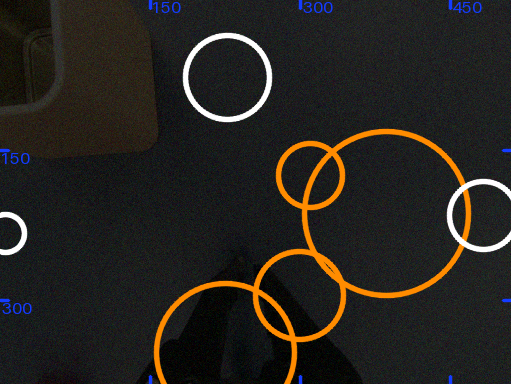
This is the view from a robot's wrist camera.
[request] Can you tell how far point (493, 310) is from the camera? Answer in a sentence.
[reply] It's 164 mm away.
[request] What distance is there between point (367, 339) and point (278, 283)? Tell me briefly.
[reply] About 82 mm.
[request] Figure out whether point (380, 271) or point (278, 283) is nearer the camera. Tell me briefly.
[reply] Should be point (278, 283).
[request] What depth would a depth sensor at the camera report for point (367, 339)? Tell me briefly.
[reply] About 159 mm.
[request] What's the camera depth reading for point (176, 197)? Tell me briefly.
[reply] 157 mm.
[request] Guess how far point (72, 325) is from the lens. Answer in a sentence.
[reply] The depth is 150 mm.
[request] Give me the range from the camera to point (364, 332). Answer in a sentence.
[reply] I'd say 159 mm.
